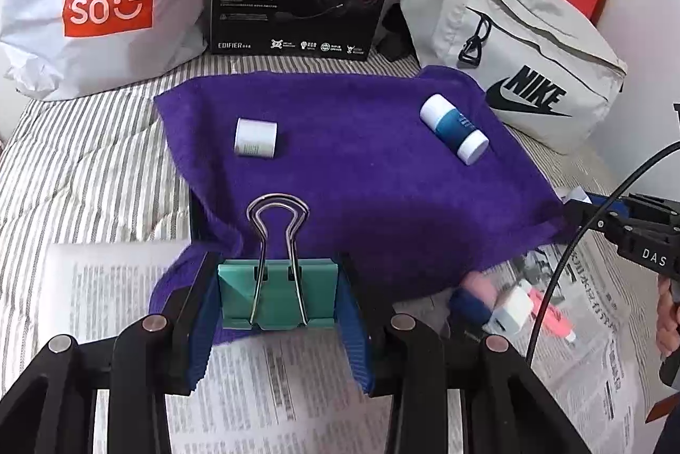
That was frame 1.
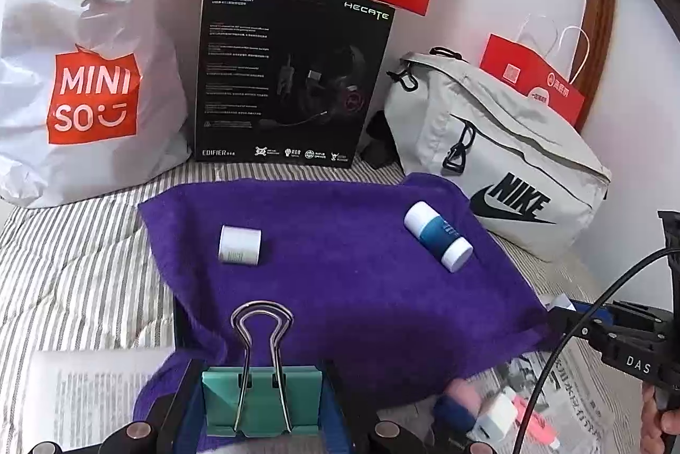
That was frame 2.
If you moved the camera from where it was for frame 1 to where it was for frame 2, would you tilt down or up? up
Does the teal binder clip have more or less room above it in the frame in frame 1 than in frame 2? less
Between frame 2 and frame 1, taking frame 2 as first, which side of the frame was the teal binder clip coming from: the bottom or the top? the bottom
